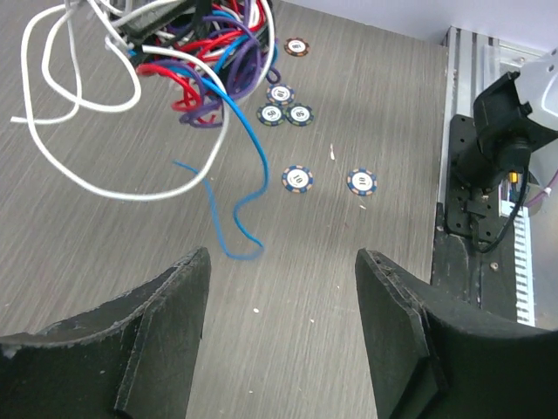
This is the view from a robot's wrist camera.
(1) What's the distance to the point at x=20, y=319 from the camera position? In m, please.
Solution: I'd estimate 0.390 m.
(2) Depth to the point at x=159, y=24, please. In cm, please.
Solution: It's roughly 14.5 cm from the lens.
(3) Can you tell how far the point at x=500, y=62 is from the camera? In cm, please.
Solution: Depth: 62.9 cm.
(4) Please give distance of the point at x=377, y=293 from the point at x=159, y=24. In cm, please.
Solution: Around 12.6 cm, point to point.
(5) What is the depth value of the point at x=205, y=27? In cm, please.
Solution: About 15.0 cm from the camera.
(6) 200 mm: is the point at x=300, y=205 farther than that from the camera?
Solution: Yes.
